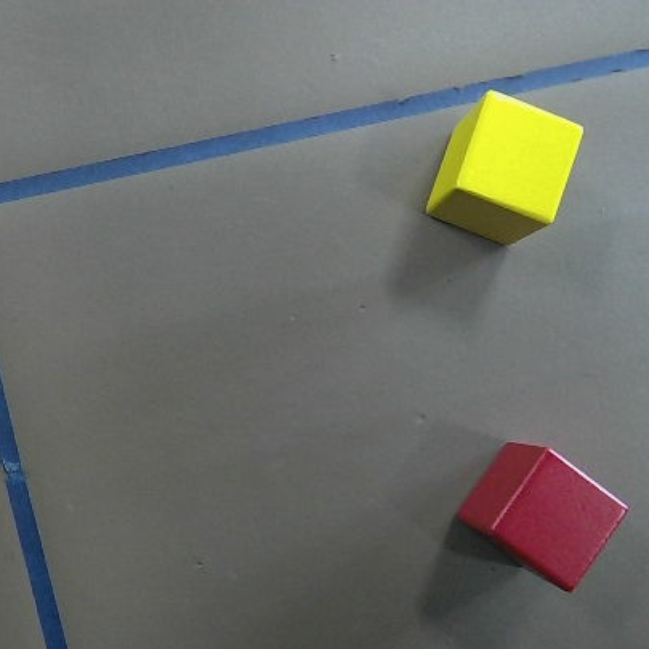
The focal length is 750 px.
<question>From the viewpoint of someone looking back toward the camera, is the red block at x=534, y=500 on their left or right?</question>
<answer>Left</answer>
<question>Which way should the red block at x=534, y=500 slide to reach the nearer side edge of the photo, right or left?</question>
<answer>Right</answer>
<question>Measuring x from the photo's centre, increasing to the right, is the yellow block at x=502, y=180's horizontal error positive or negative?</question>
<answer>Positive</answer>
